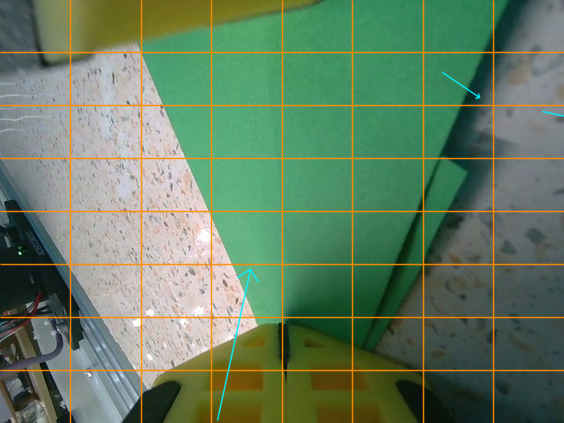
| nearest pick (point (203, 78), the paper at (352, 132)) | paper at (352, 132) |
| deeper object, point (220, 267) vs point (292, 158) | point (220, 267) |
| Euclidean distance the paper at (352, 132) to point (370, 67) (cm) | 1 |
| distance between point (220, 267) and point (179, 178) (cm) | 3 |
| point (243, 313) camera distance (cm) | 11 |
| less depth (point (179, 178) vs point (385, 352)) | point (385, 352) |
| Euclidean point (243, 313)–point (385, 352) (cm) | 5 |
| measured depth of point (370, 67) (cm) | 6 |
